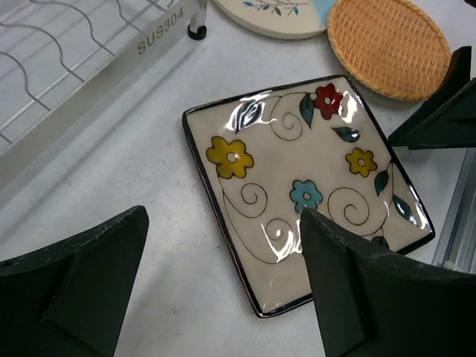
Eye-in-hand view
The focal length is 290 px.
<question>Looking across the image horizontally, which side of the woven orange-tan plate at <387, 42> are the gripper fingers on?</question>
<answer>Left.</answer>
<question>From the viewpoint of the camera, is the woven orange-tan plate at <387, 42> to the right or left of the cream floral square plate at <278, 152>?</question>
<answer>Right.</answer>
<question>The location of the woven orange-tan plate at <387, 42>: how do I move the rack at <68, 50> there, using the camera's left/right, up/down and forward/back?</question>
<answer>0.389 m to the right, then 0.047 m up, then 0.082 m forward.</answer>
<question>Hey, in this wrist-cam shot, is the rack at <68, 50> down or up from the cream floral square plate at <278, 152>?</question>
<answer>Up.</answer>
